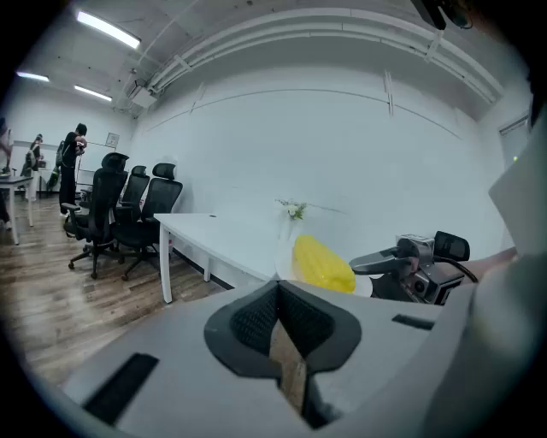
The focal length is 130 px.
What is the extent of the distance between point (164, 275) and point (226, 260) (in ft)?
2.607

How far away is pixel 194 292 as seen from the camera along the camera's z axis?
1.101 metres

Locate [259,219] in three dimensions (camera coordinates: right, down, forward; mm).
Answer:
(-141, 8, 1163)

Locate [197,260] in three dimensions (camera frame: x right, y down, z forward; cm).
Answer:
(-99.7, 53.8, 146.5)

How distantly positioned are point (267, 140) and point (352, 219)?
1022 millimetres

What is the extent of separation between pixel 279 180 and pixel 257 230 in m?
0.468

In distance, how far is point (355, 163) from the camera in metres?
0.888

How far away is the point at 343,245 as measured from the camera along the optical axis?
94.1cm

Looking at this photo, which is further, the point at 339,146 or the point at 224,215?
the point at 224,215

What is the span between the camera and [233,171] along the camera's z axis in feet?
4.081

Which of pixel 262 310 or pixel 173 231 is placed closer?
pixel 262 310

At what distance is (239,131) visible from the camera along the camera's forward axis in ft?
3.989

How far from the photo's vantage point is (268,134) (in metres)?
1.111

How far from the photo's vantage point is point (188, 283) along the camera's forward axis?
118.7 centimetres

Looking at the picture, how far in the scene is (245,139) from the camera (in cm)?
119.3

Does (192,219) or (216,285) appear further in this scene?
(216,285)

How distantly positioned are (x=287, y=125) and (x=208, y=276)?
1.828m

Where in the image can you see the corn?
(322,263)
